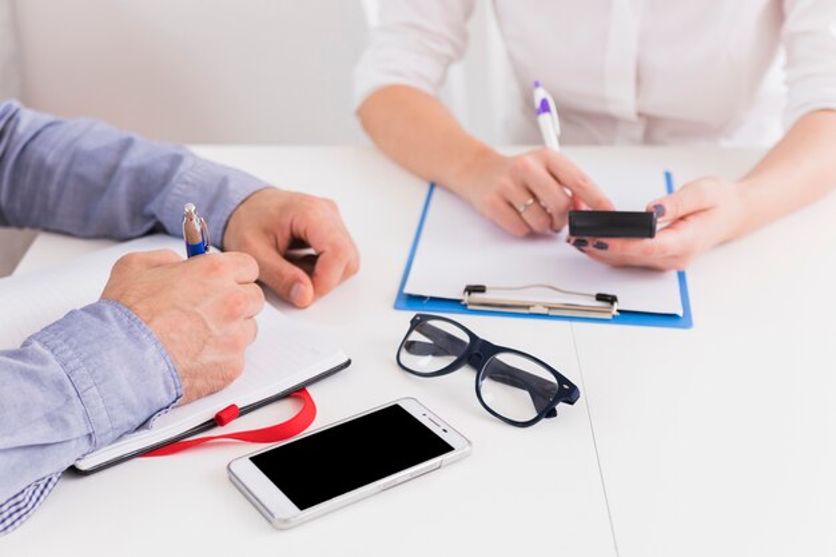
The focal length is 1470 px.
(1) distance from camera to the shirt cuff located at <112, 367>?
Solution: 95.8cm
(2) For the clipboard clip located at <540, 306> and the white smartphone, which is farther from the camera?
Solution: The clipboard clip
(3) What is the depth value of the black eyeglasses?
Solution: 105.1cm
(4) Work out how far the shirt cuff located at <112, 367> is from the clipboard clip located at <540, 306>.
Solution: 33.9cm
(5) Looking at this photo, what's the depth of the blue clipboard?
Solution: 113.9cm
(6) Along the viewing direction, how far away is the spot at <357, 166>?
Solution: 138.3cm
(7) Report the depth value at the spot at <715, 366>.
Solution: 106.2cm
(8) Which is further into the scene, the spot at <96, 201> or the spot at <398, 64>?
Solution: The spot at <398, 64>
